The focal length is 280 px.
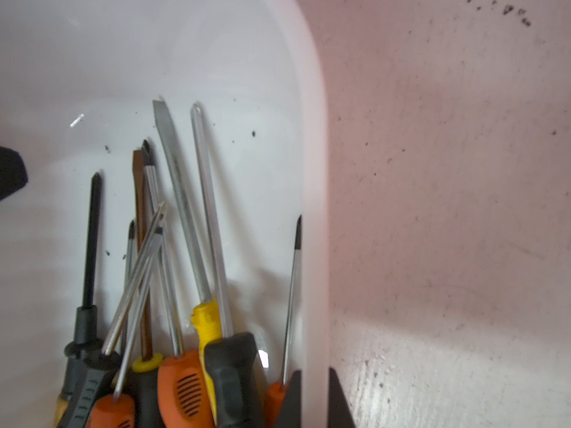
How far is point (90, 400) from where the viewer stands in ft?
0.455

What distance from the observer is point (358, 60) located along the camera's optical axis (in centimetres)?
12.1

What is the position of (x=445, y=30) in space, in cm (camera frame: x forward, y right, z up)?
(11.0, 6.6, 7.0)

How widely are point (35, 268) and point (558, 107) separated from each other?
0.258m

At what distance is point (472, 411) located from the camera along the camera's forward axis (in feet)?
0.356

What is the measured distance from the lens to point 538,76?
100 millimetres

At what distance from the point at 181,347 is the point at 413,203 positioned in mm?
129

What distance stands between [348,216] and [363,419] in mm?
87

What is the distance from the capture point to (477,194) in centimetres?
10.7

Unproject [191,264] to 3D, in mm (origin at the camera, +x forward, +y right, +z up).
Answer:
(141, -44, -23)

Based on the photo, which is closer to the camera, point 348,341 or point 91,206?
point 348,341

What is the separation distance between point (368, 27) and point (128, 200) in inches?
5.40

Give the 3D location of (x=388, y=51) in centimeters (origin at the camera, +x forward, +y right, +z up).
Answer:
(11.7, 4.5, 6.4)

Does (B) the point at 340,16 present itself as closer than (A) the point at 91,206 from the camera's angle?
Yes

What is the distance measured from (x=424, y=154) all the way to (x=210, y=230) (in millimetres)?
101

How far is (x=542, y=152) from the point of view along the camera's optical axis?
100 millimetres

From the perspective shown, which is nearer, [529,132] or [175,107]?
[529,132]

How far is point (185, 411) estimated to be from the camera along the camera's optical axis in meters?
0.126

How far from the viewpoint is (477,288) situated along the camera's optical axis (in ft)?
0.353

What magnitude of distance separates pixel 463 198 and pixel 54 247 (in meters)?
0.206

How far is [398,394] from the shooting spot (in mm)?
118
